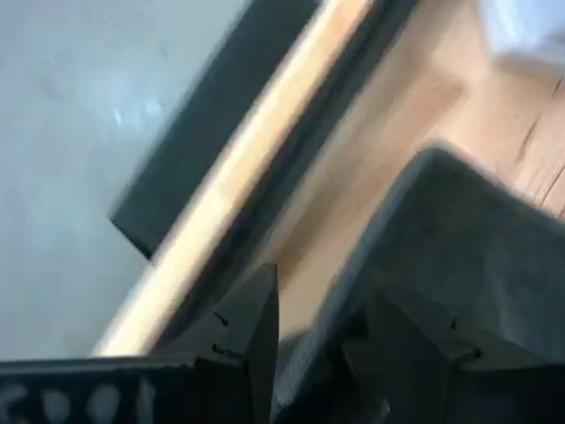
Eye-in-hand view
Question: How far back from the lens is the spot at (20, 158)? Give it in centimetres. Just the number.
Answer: 112.4

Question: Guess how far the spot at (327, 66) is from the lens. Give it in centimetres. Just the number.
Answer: 21.2

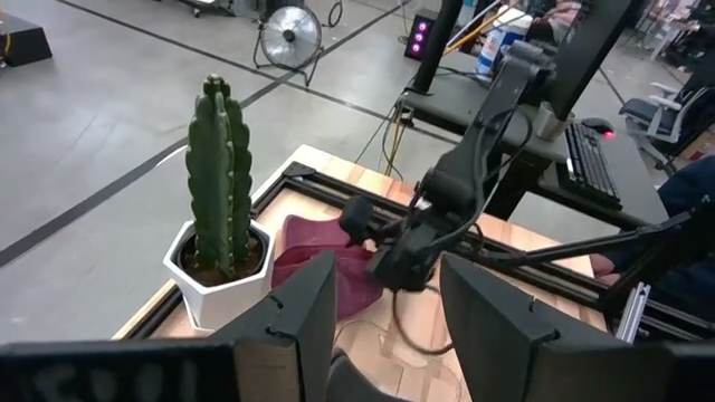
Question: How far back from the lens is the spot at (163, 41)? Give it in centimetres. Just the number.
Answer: 347.6

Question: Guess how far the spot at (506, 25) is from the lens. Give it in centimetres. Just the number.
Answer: 113.4

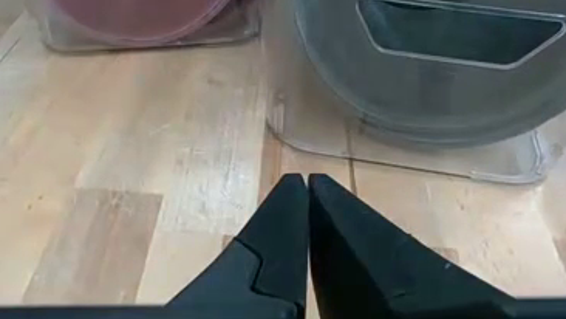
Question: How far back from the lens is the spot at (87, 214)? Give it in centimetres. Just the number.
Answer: 22.9

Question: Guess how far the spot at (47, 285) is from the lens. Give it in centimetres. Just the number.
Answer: 20.5

